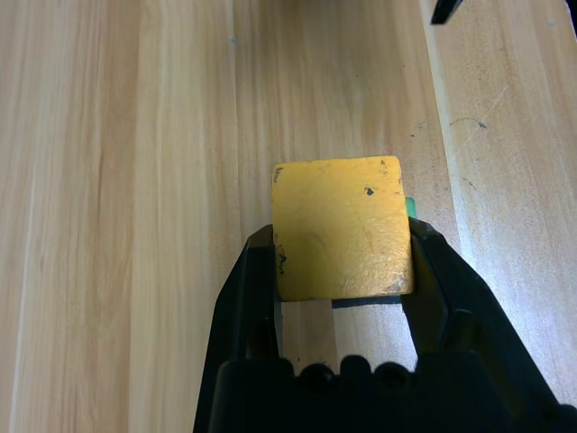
[request] Now determine: the yellow block at 342,225 or the point at 136,166, which is farther from the camera?
1: the point at 136,166 2: the yellow block at 342,225
[reply] 1
[request] Please report the distance between the lens and the point at 417,264.
1: 98 mm 2: 189 mm
[reply] 1
[request] Find the depth of the point at 441,286.
1: 47 mm 2: 27 mm 3: 84 mm 4: 15 mm
[reply] 3
[request] For my depth test, please say which of the point at 486,259 and the point at 288,124 is the farther object.
1: the point at 486,259 2: the point at 288,124
[reply] 2
[request] How far away from the viewer does the point at 445,299 sit?
1: 342 mm 2: 212 mm 3: 131 mm 4: 81 mm
[reply] 4
[request] What's the depth of the point at 517,284 in this frame?
1: 455 mm 2: 206 mm 3: 677 mm 4: 306 mm
[reply] 2
